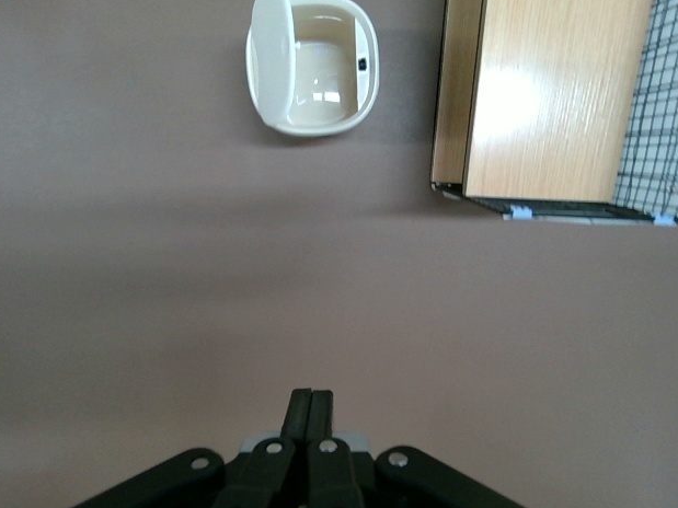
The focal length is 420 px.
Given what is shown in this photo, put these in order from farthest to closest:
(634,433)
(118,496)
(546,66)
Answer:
(634,433) → (546,66) → (118,496)

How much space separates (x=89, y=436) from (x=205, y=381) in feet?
0.711

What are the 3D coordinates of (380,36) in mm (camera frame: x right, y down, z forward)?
(53, -276, 534)

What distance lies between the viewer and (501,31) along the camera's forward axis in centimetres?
38.0

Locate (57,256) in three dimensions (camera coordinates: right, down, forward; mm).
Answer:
(-400, 4, 597)

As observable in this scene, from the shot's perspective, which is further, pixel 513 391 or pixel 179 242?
pixel 513 391

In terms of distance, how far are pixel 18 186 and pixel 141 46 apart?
0.257 m

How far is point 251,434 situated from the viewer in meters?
0.670

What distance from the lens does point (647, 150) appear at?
383 mm

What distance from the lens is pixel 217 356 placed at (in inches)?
25.11

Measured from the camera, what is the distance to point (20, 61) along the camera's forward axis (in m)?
0.535

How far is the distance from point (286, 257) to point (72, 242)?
0.301m

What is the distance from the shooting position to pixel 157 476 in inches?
3.79

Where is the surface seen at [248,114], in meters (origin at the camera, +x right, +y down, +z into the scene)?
(-0.119, -0.183, 0.554)

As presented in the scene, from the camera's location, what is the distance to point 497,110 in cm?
39.8

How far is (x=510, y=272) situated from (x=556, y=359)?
0.546ft

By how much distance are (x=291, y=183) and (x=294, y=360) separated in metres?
0.267

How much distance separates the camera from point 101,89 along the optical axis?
1.785 ft

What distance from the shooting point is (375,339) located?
63.4cm

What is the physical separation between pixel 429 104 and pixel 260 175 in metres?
0.245

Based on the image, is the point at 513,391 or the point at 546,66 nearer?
the point at 546,66

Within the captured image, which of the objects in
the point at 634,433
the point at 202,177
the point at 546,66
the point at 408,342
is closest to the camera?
the point at 546,66

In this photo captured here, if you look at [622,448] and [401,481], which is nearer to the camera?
[401,481]
